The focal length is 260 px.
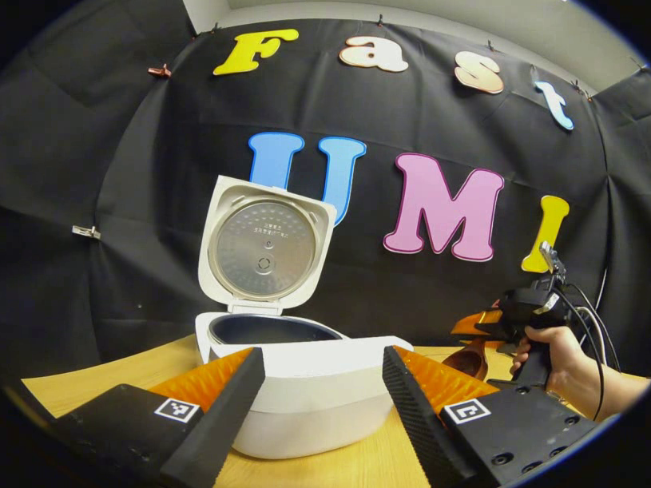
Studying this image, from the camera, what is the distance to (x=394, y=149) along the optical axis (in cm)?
65.6

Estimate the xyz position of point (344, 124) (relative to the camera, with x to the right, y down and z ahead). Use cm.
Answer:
(5.6, -39.1, 66.1)

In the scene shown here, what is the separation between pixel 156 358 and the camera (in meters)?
0.43

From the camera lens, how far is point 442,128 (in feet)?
2.10

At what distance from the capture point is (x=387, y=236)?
0.68 meters

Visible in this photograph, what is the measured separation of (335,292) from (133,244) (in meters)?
0.67

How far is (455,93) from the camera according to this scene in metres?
0.62

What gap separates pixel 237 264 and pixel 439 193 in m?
0.56

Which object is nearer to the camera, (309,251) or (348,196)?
(309,251)

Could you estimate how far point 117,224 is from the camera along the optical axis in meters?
0.61

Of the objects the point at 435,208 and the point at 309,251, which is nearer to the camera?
the point at 309,251

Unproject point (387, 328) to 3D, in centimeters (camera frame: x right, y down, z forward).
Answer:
(19.2, 29.9, 73.8)

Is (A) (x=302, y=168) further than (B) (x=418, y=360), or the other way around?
(A) (x=302, y=168)

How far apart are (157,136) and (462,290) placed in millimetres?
1160

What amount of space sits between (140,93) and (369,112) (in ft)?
2.67

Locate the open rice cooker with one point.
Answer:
[294,373]

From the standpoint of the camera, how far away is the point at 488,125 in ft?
2.01

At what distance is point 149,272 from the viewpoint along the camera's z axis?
2.268 ft
